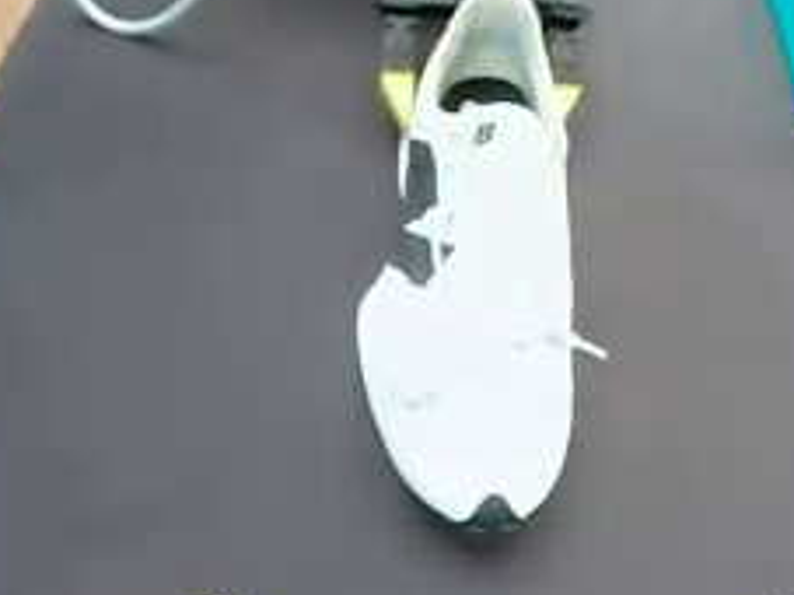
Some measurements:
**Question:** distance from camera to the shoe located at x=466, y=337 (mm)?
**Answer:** 345 mm.

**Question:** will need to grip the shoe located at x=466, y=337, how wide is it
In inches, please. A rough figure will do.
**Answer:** 4 in.

